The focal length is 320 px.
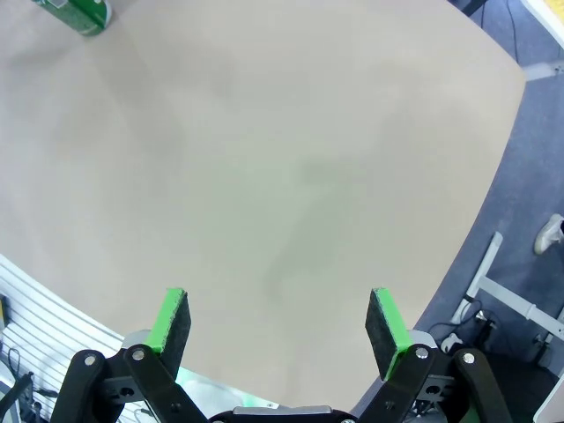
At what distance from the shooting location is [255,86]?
0.33m

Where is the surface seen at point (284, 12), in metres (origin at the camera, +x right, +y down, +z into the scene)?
(0.001, -0.236, 0.315)

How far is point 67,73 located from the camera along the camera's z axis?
0.987 feet

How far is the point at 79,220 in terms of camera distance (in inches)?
13.09

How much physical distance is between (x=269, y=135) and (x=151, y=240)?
178 millimetres

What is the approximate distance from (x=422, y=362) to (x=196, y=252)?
302mm

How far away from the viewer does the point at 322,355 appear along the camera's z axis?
38.9 cm

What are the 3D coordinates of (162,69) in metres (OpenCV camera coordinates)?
(-0.136, -0.167, 0.314)

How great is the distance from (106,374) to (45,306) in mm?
580

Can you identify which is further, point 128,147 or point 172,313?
point 128,147

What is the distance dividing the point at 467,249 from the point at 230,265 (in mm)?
1336

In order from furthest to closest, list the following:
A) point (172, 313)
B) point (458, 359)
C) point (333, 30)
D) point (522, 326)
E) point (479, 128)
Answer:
point (522, 326), point (479, 128), point (333, 30), point (172, 313), point (458, 359)

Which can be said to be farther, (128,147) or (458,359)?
(128,147)

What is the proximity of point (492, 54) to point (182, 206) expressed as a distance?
462 mm

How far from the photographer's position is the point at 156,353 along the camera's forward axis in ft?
0.30

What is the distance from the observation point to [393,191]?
14.17 inches

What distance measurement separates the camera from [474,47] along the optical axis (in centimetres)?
33.7

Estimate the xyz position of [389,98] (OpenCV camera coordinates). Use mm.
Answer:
(124, -140, 341)

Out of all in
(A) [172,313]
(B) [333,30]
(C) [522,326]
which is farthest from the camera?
(C) [522,326]

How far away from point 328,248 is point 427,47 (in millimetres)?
283

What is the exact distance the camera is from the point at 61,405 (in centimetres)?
6.1

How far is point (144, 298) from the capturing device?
35.6 centimetres
